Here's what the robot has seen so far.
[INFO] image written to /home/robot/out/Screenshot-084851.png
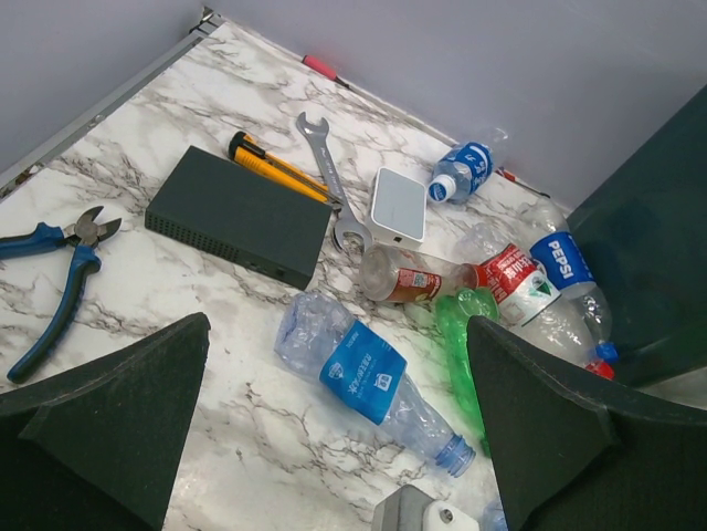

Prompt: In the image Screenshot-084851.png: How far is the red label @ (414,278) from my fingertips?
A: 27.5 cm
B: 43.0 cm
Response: A

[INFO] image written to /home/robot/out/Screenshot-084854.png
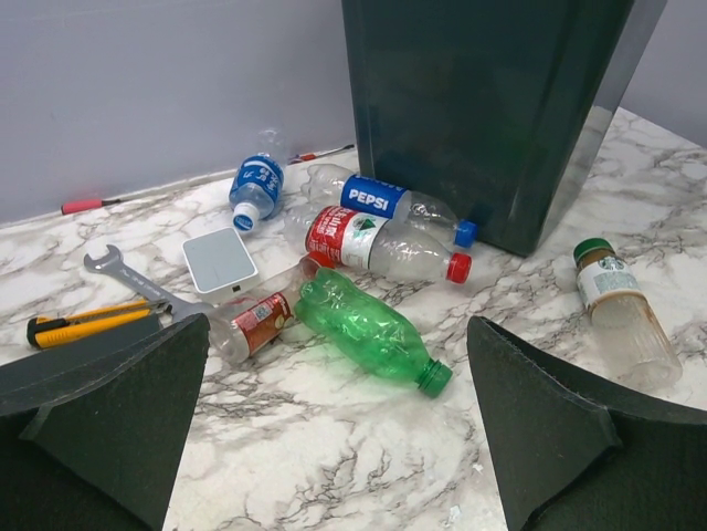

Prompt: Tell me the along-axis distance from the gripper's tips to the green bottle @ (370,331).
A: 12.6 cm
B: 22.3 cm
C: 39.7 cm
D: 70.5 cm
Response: A

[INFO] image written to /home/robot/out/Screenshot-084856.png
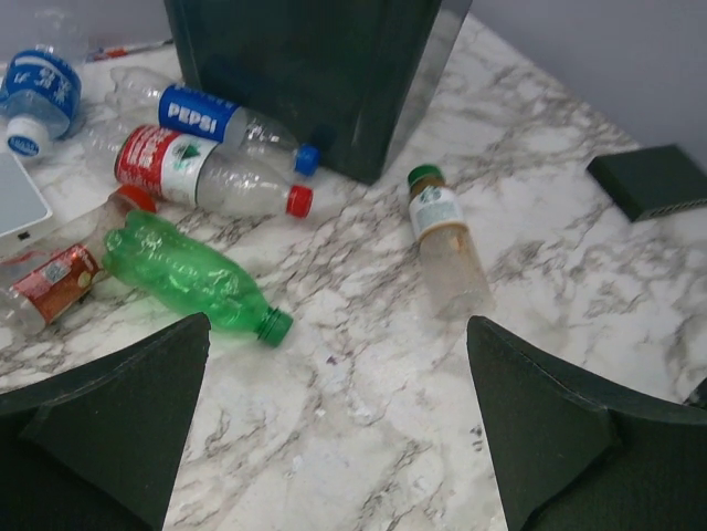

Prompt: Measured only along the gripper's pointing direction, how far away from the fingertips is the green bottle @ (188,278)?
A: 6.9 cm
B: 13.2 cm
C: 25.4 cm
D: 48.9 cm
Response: B

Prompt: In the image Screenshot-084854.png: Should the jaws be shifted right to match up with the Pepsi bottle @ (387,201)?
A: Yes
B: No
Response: A

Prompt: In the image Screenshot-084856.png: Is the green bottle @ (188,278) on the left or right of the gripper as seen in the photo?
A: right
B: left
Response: B

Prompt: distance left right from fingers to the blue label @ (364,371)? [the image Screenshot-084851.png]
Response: Right 1.3 cm

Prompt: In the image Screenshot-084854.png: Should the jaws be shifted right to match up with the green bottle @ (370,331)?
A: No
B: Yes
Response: B

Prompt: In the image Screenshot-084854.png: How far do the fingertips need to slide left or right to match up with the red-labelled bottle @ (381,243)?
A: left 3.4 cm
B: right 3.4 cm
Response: B

